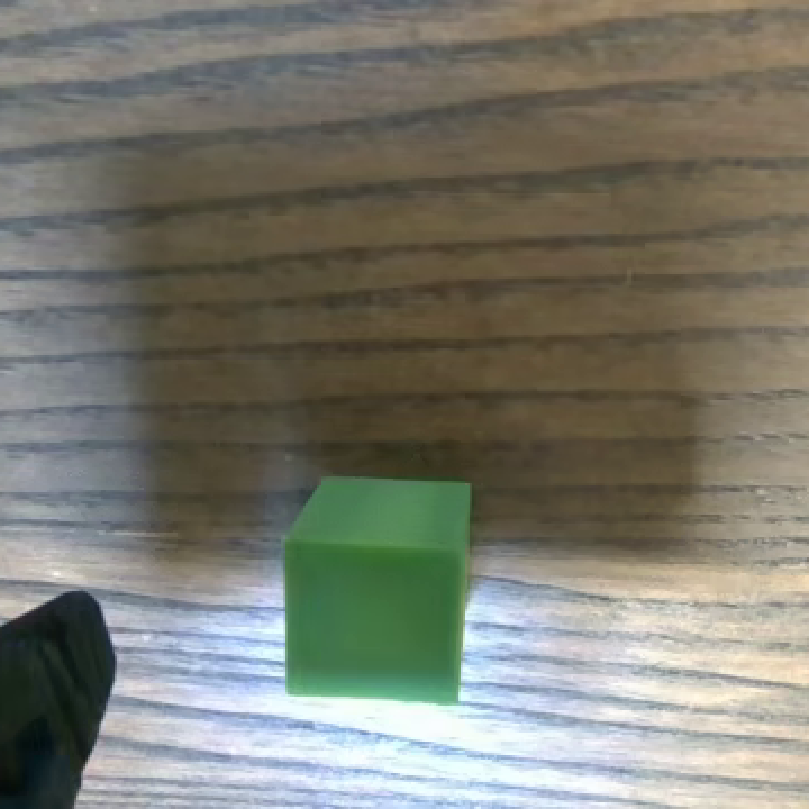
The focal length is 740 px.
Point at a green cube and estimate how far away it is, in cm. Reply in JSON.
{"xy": [378, 542], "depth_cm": 10.5}
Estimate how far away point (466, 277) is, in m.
0.12
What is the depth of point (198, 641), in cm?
13.8
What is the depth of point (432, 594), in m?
0.11
